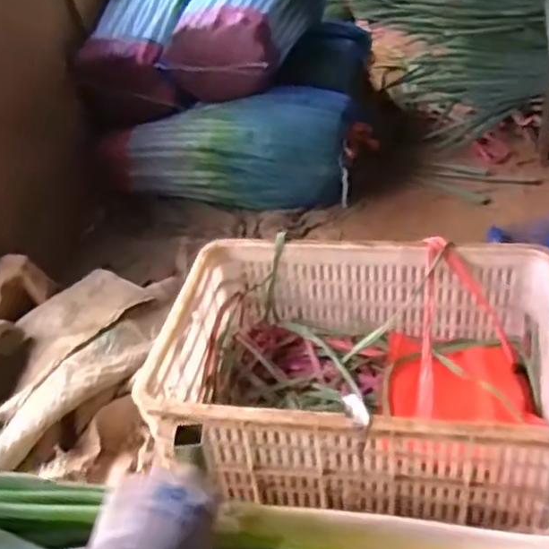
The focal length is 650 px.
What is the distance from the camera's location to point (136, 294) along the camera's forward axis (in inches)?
46.07

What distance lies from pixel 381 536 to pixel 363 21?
2252 millimetres

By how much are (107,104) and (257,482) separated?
1.05 metres

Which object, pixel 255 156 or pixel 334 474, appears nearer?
pixel 334 474

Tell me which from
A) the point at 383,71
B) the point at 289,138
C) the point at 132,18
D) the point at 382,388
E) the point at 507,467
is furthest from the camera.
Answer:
the point at 383,71

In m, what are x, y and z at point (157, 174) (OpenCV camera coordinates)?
(-0.282, -0.242, 1.558)

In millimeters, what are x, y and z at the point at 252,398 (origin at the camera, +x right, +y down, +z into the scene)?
(-32, 180, 936)

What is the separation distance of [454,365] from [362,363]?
13.4cm

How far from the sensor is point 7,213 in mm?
1294

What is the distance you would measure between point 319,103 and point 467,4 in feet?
1.50

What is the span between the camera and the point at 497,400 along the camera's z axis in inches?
33.93

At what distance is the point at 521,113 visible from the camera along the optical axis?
1.84m

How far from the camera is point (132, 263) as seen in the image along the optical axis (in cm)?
142.3

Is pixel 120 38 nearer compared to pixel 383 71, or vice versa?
pixel 120 38

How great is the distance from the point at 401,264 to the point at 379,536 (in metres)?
0.45

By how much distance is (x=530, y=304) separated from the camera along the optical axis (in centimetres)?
92.9

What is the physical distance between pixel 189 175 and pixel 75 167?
0.26m

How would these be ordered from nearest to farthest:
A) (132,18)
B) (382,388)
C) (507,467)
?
(507,467), (382,388), (132,18)

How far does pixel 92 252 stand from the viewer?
149.6 centimetres

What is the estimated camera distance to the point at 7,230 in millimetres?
1286

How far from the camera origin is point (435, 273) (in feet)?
3.04

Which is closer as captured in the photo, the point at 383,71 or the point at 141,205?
the point at 141,205

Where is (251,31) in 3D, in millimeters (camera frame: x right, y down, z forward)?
(-51, -535, 1414)
